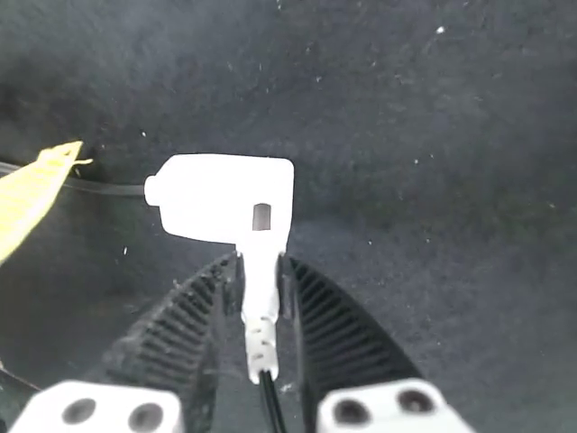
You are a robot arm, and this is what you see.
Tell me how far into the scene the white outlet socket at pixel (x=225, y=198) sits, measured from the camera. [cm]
The white outlet socket at pixel (x=225, y=198) sits about 14.4 cm away.
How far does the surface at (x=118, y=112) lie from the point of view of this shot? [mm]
Close to 145 mm.
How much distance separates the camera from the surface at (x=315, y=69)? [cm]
Its depth is about 13.7 cm.
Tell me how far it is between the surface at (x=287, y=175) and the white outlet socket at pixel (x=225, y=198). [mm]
I'd say 23 mm.
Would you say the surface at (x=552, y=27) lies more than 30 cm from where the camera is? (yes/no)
no
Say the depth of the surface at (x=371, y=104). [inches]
I'd say 5.6 in.
